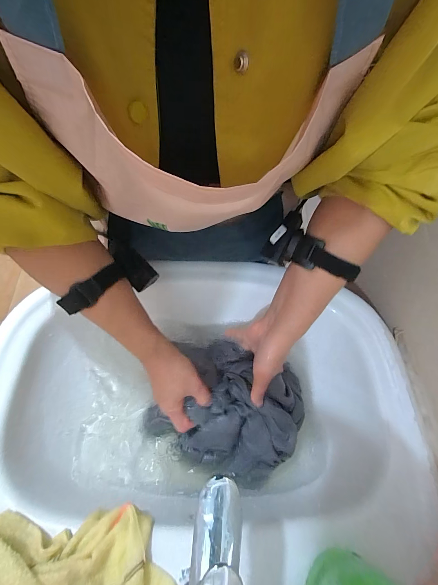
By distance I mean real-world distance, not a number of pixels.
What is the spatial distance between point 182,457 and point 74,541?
0.511ft

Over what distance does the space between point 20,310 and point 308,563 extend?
0.45 m

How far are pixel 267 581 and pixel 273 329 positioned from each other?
0.810 feet

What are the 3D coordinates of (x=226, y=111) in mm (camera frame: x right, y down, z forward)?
(5, -115, 175)

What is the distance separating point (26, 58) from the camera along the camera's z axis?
0.14 meters

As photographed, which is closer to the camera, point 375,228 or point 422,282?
point 375,228

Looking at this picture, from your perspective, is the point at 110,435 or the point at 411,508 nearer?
the point at 411,508

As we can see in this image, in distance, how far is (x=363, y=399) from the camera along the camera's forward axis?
0.39 m

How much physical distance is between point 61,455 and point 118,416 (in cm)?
8.4

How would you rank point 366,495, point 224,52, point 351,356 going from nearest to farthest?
point 224,52, point 366,495, point 351,356

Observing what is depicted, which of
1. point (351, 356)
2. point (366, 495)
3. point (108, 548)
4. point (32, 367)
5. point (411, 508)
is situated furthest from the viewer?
point (351, 356)

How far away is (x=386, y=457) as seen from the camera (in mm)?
342

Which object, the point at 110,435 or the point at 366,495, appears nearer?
the point at 366,495

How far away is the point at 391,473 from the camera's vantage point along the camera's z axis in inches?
13.07

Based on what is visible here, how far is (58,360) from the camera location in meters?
0.41

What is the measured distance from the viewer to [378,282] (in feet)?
1.41

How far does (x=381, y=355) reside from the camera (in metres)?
0.39

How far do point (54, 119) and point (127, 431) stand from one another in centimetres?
41.2

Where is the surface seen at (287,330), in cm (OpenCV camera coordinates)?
(8.3, 4.7, 33.6)

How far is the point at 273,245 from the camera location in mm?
360

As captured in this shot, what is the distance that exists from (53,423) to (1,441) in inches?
2.61

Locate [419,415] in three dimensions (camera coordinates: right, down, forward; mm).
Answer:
(255, 156, 351)

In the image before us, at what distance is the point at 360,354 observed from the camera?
40.7 cm
